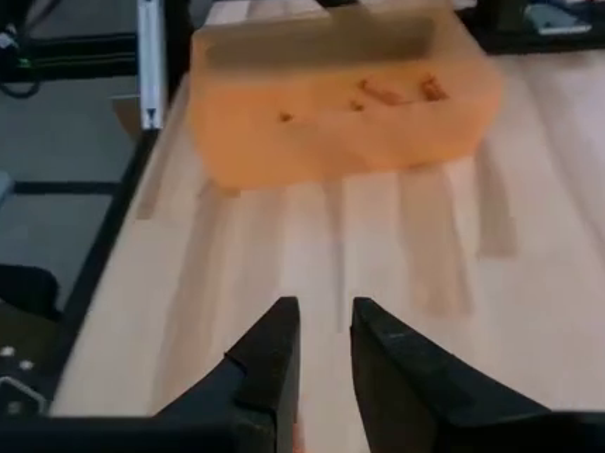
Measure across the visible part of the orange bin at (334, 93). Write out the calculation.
Physical size ≈ 25.0 cm
Edge pixels: (189, 114), (497, 71)
Apparent size = sqrt((497 - 189)^2 + (114 - 71)^2) = 311 px
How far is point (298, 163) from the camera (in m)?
0.38
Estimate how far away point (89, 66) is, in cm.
55.0
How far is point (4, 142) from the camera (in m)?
1.91
